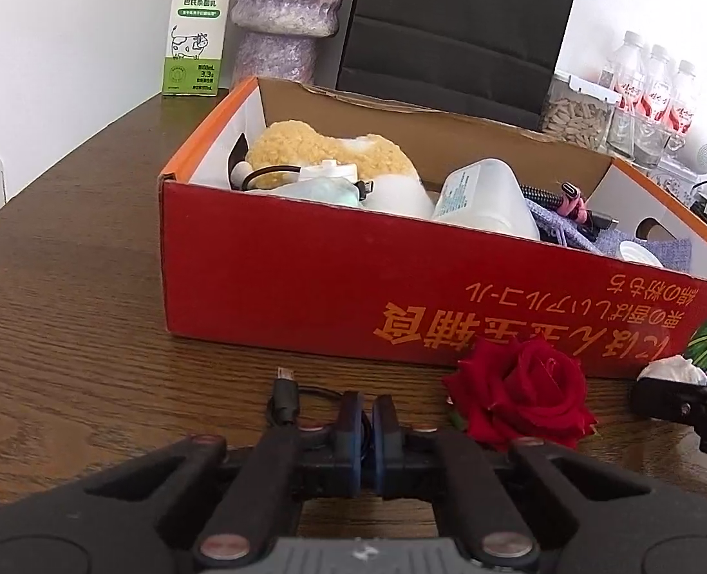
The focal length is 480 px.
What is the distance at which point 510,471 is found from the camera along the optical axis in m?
0.085

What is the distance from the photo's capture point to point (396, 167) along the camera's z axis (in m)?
0.268

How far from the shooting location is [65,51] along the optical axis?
58.2 centimetres

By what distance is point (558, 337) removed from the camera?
20.3cm

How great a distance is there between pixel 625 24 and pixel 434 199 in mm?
525

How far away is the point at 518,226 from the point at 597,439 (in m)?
0.104

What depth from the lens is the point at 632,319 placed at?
19.9 cm

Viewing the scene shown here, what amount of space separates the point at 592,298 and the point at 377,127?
241 mm

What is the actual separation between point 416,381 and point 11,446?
16.6 cm

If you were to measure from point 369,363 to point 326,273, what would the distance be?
2.03 inches

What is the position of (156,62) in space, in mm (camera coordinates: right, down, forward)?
(-290, -328, 609)

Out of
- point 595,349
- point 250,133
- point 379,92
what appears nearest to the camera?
point 595,349

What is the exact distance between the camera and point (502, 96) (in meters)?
0.544

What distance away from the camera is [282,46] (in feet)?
1.686

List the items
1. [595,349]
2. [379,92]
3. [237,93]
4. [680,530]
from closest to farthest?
1. [680,530]
2. [595,349]
3. [237,93]
4. [379,92]

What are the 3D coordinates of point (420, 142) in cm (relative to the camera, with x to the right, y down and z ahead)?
(5.5, -11.9, 38.1)

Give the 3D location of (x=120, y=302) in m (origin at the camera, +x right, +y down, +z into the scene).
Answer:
(-0.111, 0.007, 0.211)

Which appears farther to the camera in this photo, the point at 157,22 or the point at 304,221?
the point at 157,22

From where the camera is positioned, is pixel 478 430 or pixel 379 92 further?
pixel 379 92

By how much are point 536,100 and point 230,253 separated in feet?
1.682

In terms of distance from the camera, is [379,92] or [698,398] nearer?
[698,398]

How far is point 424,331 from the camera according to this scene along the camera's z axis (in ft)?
0.644

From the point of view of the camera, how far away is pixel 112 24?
0.569 metres
